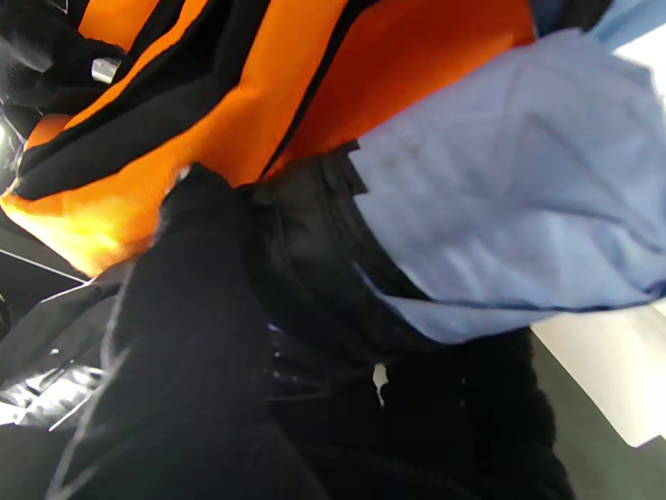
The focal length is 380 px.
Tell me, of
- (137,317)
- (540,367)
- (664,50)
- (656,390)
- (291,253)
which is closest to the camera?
(137,317)

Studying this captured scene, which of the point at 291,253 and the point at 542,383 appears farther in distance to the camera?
the point at 542,383

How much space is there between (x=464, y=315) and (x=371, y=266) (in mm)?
23

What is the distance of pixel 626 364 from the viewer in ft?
1.631

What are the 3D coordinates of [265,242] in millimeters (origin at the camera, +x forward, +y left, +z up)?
(87, 16, 2)

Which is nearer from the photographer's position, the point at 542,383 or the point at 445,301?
the point at 445,301

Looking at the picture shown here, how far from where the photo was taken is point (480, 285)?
0.080 meters

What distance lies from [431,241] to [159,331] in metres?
0.055

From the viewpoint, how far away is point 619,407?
1.588ft

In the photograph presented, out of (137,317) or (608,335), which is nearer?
(137,317)

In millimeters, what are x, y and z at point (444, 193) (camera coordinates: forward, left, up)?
(79, -23, 12)

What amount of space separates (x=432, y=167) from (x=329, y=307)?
38 mm

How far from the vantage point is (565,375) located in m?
0.531

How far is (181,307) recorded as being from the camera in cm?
6.5

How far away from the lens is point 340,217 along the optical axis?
83mm

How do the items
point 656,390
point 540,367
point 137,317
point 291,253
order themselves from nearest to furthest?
1. point 137,317
2. point 291,253
3. point 656,390
4. point 540,367

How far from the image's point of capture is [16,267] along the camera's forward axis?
2.897m

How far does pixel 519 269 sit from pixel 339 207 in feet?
0.131

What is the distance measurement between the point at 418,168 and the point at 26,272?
377.2cm

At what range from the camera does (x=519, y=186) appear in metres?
0.078

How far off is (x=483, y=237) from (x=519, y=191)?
0.012 metres

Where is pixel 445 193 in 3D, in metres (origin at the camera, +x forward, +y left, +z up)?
(0.079, -0.023, 0.012)

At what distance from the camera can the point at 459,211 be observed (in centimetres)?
7.9
